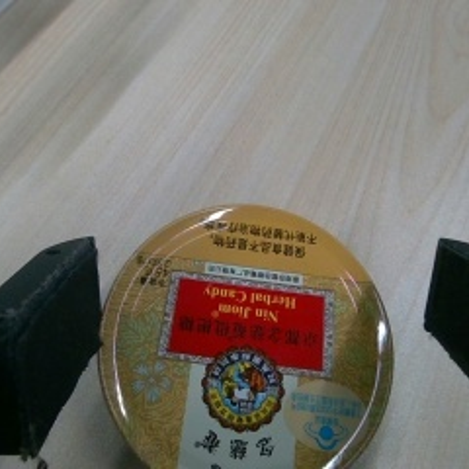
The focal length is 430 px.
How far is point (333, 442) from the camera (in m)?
0.09
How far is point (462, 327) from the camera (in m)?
0.08
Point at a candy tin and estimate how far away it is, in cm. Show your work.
Pixel: (245, 360)
Edge pixels: (102, 337), (389, 337)
Apparent span = 389 - 102 = 287 px
Actual span: about 6.8 cm
Depth = focal length * actual span / apparent span = 430 * 6.8 / 287 = 10.2 cm
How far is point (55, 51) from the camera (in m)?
0.16
